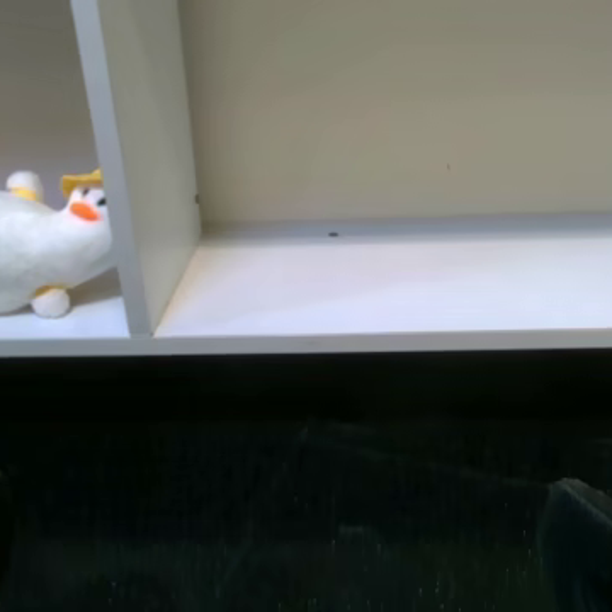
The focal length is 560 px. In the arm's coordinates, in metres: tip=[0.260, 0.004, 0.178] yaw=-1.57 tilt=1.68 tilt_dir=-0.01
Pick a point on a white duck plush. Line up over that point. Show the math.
White duck plush: pixel (17, 247)
Where the gripper would land: below the picture
Error right in the picture ≈ -0.172 m
Error up in the picture ≈ 0.220 m
Picture right, in the arm's axes = (cos(yaw), sin(yaw)) = (cos(-1.57), sin(-1.57)) = (0.001, -1.000)
Picture up, in the arm's axes = (-sin(yaw), cos(yaw)) = (1.000, 0.001)
Move = error right · picture right + error up · picture up = -0.172 · (0.001, -1.000) + 0.220 · (1.000, 0.001) = (0.220, 0.172) m
Target = tip + move = (0.260, 0.004) + (0.220, 0.172) = (0.480, 0.176) m
Length of the move = √(0.220² + 0.172²) = 0.279 m
Lined up to begin with (within 0.02 m)? 0.279 ≥ 0.02, so no
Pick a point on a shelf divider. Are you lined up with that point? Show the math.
Shelf divider: pixel (136, 170)
Where the gripper would land: below the picture
Error right in the picture ≈ -0.095 m
Error up in the picture ≈ 0.228 m
Picture right, in the arm's axes = (cos(yaw), sin(yaw)) = (cos(-1.57), sin(-1.57)) = (0.001, -1.000)
Picture up, in the arm's axes = (-sin(yaw), cos(yaw)) = (1.000, 0.001)
Move = error right · picture right + error up · picture up = -0.095 · (0.001, -1.000) + 0.228 · (1.000, 0.001) = (0.228, 0.095) m
Target = tip + move = (0.260, 0.004) + (0.228, 0.095) = (0.488, 0.099) m
Length of the move = √(0.228² + 0.095²) = 0.247 m
Lined up (within 0.02 m)? 0.247 ≥ 0.02, so no
